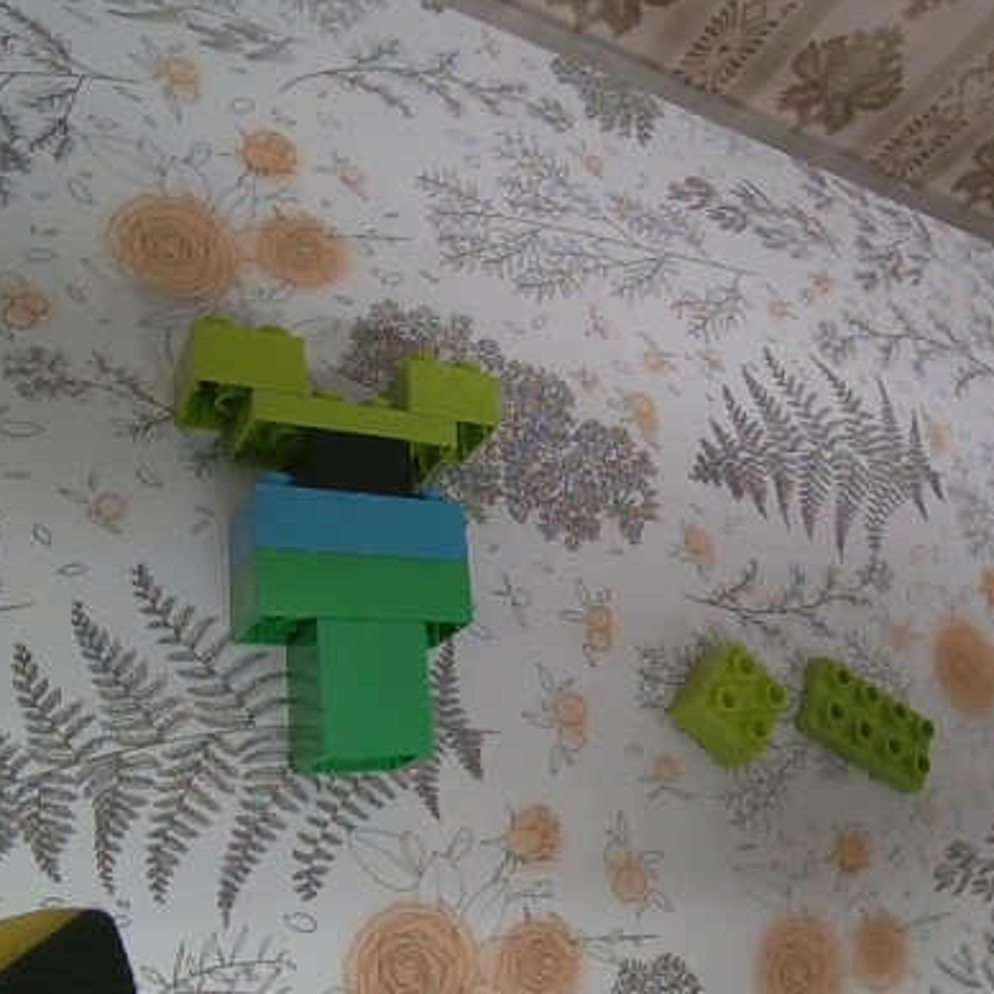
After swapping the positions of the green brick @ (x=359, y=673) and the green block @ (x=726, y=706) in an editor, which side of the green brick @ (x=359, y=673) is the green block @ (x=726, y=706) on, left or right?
Left
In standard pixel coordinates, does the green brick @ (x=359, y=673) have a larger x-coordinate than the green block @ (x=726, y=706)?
No
